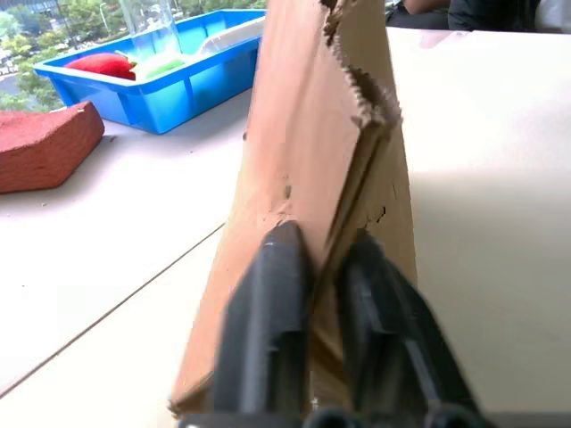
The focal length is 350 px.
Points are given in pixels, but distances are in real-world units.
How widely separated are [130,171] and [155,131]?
0.058m

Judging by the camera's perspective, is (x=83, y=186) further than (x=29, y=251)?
Yes

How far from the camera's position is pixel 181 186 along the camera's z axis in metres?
0.299

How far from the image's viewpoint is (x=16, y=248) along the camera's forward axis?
0.258 m

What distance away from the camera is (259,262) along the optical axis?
0.222 feet

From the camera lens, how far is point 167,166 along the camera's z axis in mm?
341

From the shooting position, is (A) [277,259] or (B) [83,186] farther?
(B) [83,186]

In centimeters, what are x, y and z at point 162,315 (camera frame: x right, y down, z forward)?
(-6.5, 5.2, 18.6)

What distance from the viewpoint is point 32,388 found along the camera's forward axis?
16.0 cm

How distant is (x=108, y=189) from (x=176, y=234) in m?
0.122

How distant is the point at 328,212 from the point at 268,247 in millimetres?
14

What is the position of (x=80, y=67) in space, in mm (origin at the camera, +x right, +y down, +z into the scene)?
(-251, -184, 425)

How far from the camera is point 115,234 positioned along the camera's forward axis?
0.253 m

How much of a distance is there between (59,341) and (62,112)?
26.3 cm

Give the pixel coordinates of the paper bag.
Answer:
(312, 178)

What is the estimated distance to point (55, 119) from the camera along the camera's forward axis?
1.091 ft

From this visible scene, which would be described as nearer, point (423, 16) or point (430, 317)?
point (430, 317)

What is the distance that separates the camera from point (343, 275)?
0.232 feet
